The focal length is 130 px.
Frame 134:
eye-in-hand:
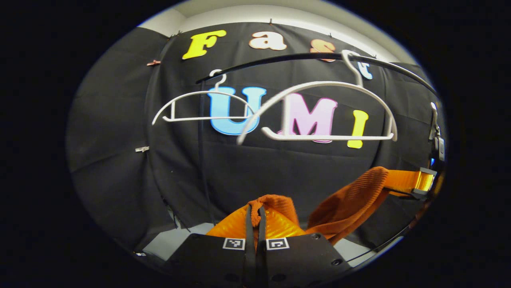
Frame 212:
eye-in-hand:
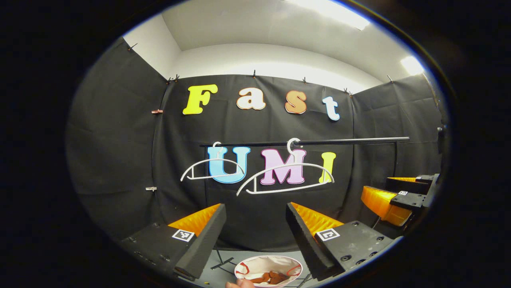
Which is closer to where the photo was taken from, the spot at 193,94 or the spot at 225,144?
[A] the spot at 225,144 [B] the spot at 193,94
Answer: A
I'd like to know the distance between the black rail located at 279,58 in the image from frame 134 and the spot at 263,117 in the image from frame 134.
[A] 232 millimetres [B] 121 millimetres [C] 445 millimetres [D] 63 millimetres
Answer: C
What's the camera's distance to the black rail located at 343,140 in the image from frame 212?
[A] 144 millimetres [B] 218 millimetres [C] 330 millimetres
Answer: C
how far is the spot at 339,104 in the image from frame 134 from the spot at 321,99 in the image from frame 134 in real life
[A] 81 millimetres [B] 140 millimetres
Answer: B
